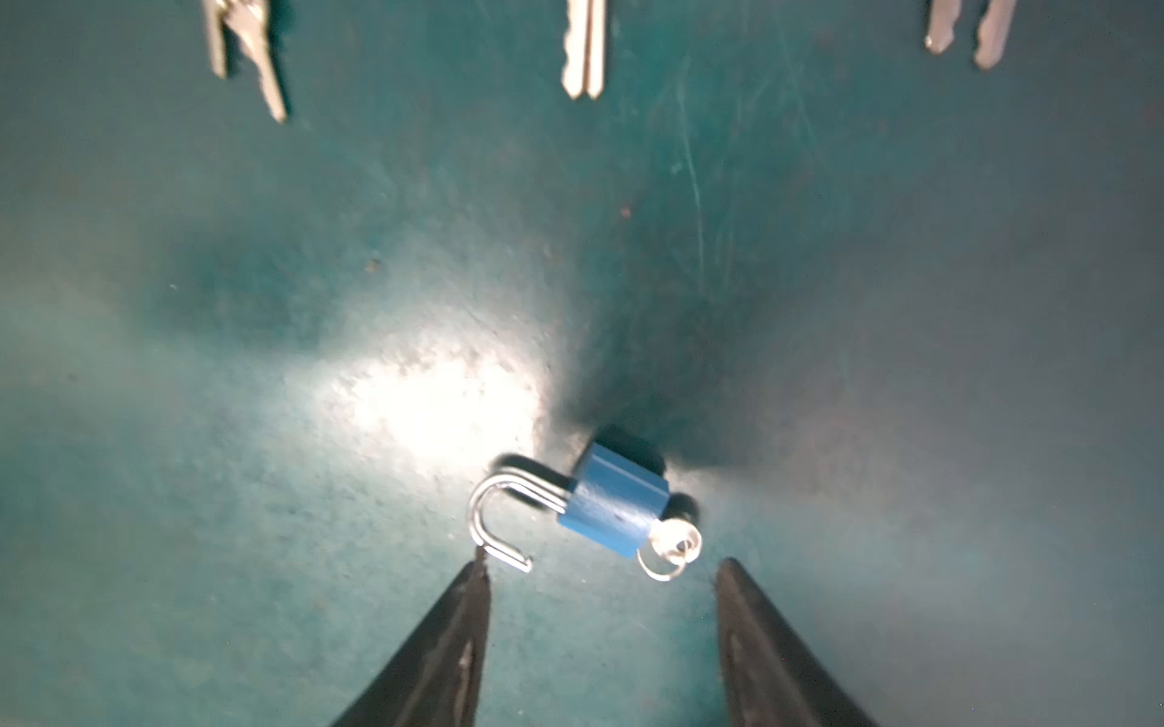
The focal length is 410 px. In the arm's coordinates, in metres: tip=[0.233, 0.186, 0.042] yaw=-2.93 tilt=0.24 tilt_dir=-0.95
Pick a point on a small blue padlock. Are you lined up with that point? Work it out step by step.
Small blue padlock: at (614, 503)
Spot straight below the gripper: (605, 524)
Offset right in the picture ≈ 0.002 m
Offset up in the picture ≈ 0.006 m
Picture right, in the arm's axes = (cos(yaw), sin(yaw)) = (cos(-2.93), sin(-2.93)) = (-0.978, -0.210)
Picture up, in the arm's axes = (-sin(yaw), cos(yaw)) = (0.210, -0.978)
Move = offset right × picture right + offset up × picture up = 0.002 × (-0.978, -0.210) + 0.006 × (0.210, -0.978) = (-0.001, -0.006) m
Goal = tip + move = (0.233, 0.186) + (-0.001, -0.006) = (0.232, 0.180) m
Distance to move = √((-0.001)² + (-0.006)²) = 0.006 m
Lined up (within 0.02 m)? 0.006 < 0.02, so yes
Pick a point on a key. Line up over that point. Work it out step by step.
Key: at (676, 543)
Spot straight below the gripper: (605, 524)
Offset right in the picture ≈ 0.021 m
Offset up in the picture ≈ -0.013 m
Picture right, in the arm's axes = (cos(yaw), sin(yaw)) = (cos(-2.93), sin(-2.93)) = (-0.978, -0.210)
Picture up, in the arm's axes = (-sin(yaw), cos(yaw)) = (0.210, -0.978)
Move = offset right × picture right + offset up × picture up = 0.021 × (-0.978, -0.210) + (-0.013) × (0.210, -0.978) = (-0.023, 0.008) m
Goal = tip + move = (0.233, 0.186) + (-0.023, 0.008) = (0.210, 0.194) m
Distance to move = √((-0.023)² + 0.008²) = 0.024 m
Lined up already (within 0.02 m)? 0.024 ≥ 0.02, so no
